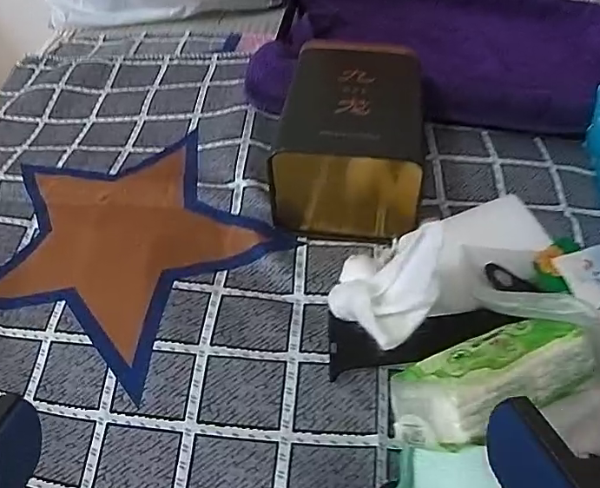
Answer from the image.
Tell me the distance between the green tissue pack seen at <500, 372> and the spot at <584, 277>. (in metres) about 0.100 m
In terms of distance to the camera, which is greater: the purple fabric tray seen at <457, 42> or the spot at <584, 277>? the purple fabric tray seen at <457, 42>
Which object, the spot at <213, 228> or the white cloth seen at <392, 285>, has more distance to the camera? the spot at <213, 228>
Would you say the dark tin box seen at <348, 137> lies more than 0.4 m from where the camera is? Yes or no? no
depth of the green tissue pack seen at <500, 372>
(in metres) about 0.181 m
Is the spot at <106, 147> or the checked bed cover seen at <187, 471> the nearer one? the checked bed cover seen at <187, 471>
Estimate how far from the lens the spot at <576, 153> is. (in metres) about 0.360 m
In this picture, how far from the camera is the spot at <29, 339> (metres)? about 0.257 m
